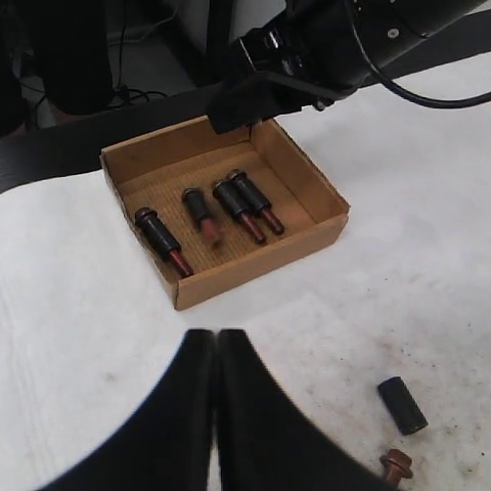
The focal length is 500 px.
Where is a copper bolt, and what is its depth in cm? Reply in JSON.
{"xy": [396, 462], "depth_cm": 31.2}
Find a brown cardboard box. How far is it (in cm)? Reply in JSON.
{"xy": [150, 168], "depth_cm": 47.1}
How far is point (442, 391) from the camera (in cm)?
35.6
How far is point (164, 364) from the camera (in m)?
0.359
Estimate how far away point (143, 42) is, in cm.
187.5
